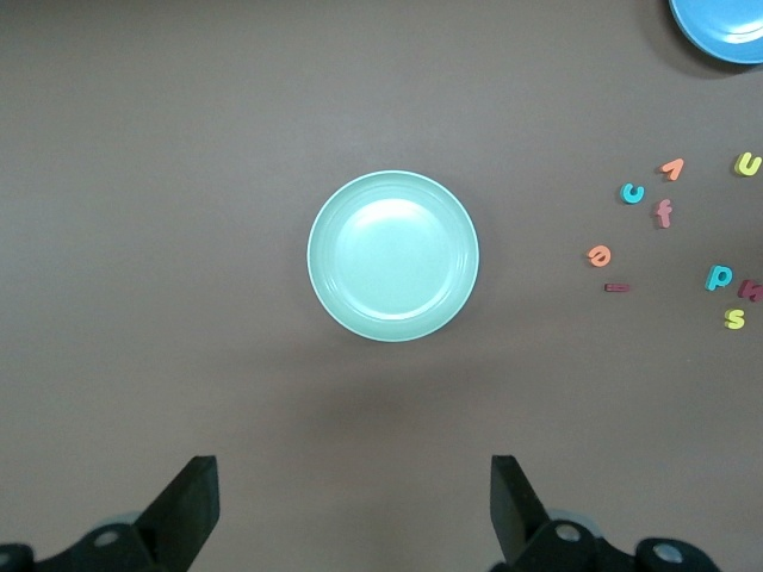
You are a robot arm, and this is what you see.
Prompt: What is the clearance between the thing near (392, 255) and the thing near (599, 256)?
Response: Approx. 140 millimeters

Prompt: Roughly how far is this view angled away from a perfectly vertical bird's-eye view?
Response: Approx. 7°

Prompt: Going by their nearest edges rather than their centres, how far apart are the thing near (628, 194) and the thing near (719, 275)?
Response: Approx. 124 millimeters

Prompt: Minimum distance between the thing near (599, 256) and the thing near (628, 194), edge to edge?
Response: Approx. 57 millimeters

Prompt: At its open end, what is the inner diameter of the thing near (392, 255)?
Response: Approx. 188 millimeters

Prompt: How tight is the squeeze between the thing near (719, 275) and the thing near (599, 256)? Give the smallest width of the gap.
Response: Approx. 124 millimeters

